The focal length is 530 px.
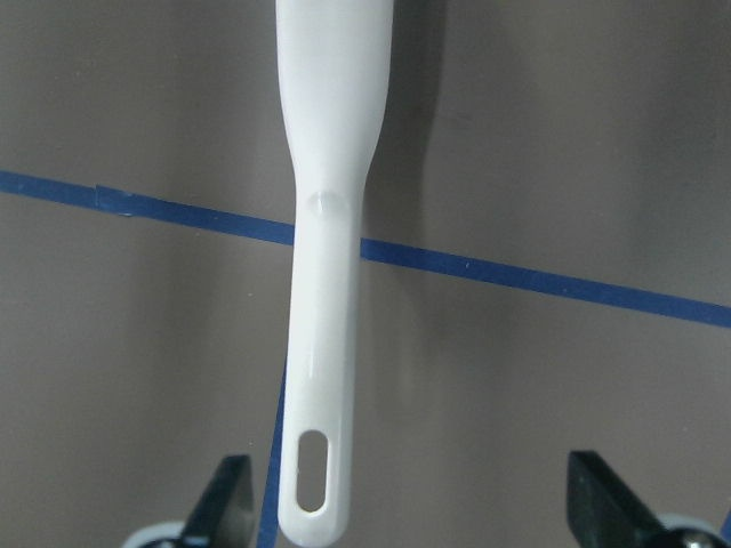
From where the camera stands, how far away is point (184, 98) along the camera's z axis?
22.8 centimetres

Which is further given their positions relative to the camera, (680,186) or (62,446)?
(62,446)

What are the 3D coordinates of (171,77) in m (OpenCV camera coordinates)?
(-0.086, -0.083, 0.225)

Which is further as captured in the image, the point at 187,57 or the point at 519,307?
the point at 519,307

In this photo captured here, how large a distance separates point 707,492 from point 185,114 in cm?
31.7

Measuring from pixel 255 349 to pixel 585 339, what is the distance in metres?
0.159

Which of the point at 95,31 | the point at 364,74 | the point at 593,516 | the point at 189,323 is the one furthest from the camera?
the point at 189,323

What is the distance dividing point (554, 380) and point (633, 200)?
0.092 metres

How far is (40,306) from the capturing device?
25.6cm

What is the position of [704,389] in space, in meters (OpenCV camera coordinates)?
(0.162, 0.058, 0.256)

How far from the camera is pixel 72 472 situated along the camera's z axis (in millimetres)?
280

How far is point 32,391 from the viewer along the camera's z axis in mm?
268

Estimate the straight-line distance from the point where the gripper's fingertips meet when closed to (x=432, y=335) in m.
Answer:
0.100

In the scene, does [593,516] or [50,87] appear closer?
[593,516]

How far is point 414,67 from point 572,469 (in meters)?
0.164

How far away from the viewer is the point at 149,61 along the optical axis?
0.735 feet

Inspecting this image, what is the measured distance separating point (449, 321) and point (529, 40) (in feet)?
0.417

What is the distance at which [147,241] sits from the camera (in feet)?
0.805

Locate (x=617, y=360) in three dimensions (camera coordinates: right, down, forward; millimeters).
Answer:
(118, 43, 254)

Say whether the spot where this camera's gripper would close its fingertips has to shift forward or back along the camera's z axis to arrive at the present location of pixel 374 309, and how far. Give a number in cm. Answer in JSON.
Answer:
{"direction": "forward", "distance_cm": 9.1}

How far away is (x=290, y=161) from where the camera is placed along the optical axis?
233 millimetres

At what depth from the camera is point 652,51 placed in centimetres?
21.6

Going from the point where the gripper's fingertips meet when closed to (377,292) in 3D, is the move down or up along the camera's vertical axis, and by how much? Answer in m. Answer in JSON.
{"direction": "up", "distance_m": 0.049}

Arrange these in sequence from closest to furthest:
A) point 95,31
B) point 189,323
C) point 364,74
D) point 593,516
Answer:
point 593,516 → point 364,74 → point 95,31 → point 189,323

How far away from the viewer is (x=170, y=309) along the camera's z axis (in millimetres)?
254

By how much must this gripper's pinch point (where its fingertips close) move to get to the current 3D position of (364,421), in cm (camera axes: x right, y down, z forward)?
(-1.5, 1.7, 10.7)

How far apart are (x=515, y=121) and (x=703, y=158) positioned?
0.272ft
